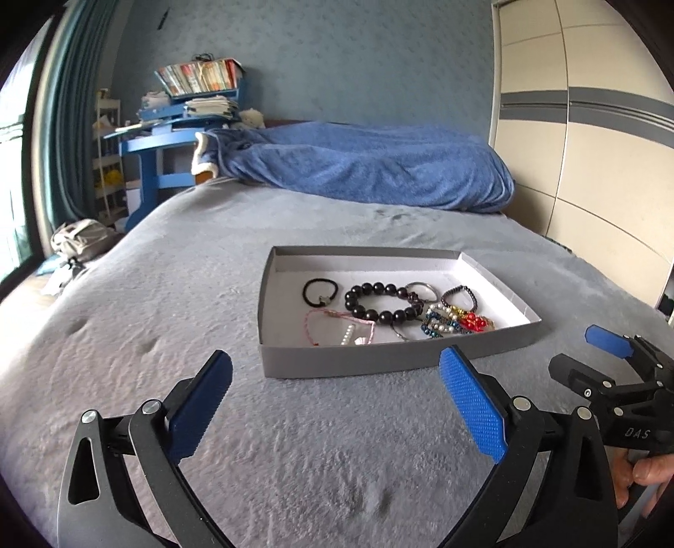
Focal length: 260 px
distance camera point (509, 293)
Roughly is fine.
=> about 28 centimeters
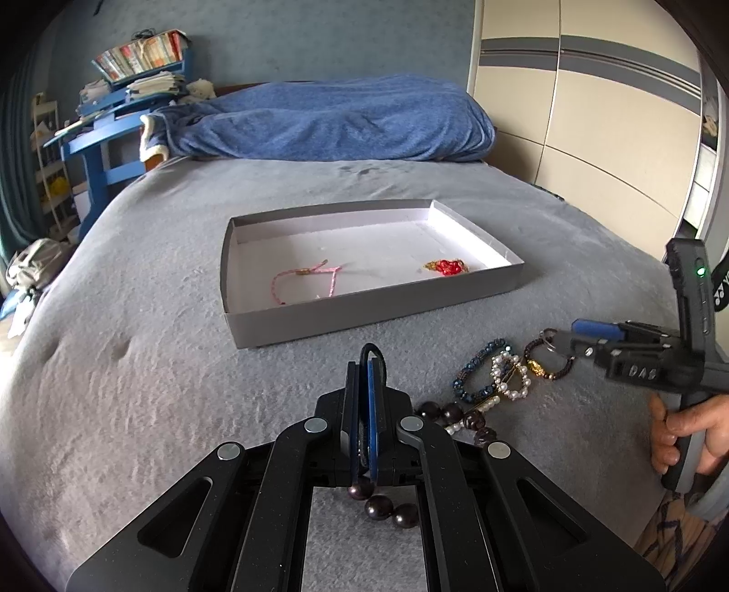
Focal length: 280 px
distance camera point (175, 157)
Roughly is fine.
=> about 70 centimeters
